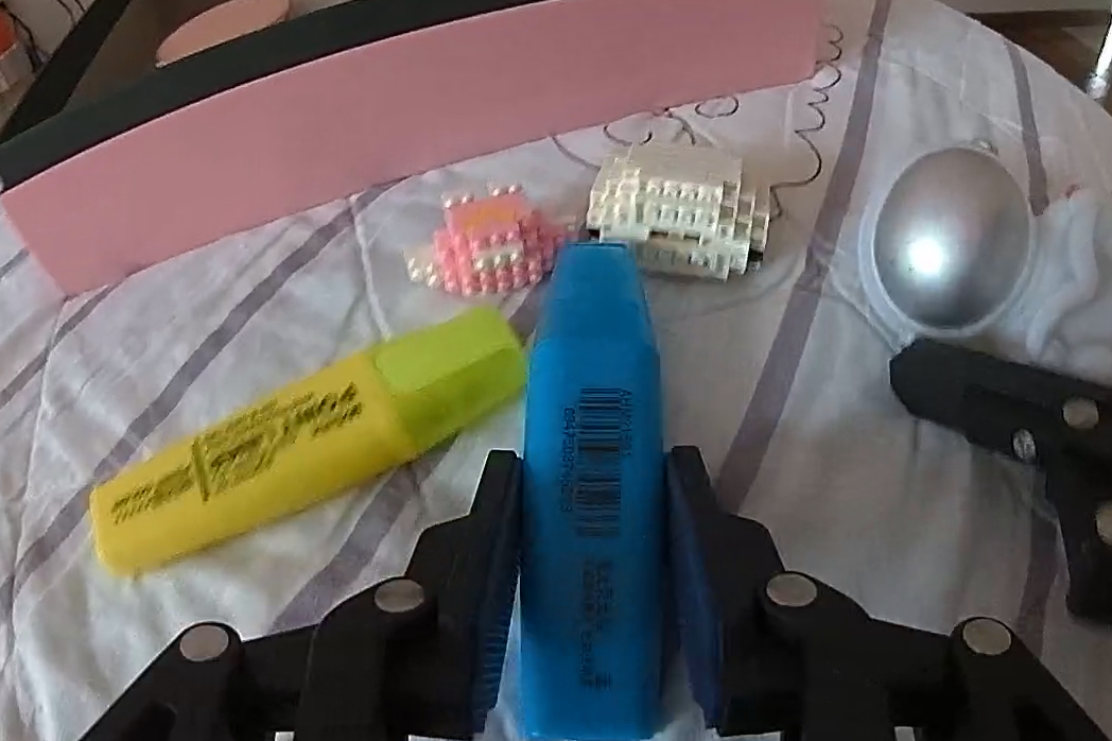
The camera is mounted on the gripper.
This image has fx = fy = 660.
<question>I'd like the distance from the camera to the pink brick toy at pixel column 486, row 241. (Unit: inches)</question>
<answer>about 5.8 in</answer>
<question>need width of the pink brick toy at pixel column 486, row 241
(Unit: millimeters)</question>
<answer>about 23 mm</answer>
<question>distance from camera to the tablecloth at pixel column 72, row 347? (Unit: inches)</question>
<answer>about 5.8 in</answer>
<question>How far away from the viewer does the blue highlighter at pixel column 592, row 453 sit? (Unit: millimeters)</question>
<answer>about 109 mm</answer>
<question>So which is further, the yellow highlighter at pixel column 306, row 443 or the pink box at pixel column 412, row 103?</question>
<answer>the pink box</answer>
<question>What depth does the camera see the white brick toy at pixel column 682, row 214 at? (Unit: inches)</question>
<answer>about 5.7 in</answer>
